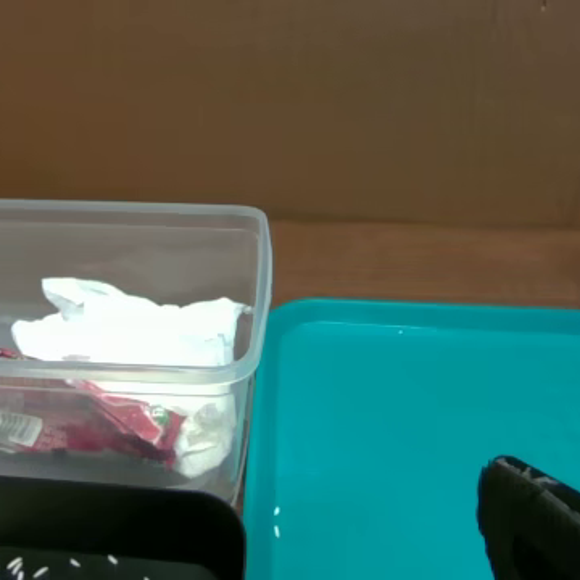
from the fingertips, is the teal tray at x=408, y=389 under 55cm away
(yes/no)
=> yes
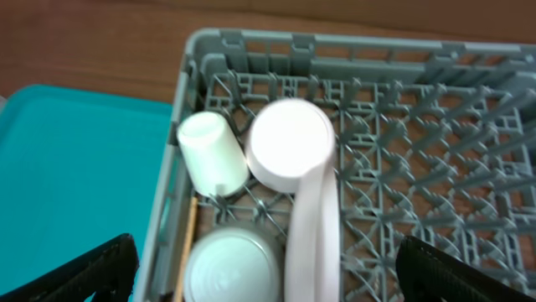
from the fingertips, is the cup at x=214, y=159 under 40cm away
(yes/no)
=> yes
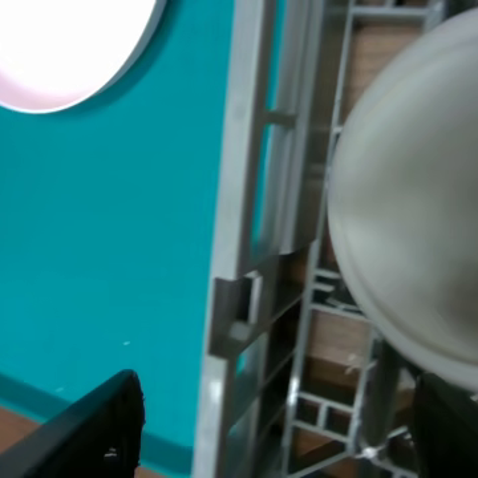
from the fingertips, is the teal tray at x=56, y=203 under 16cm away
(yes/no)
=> no
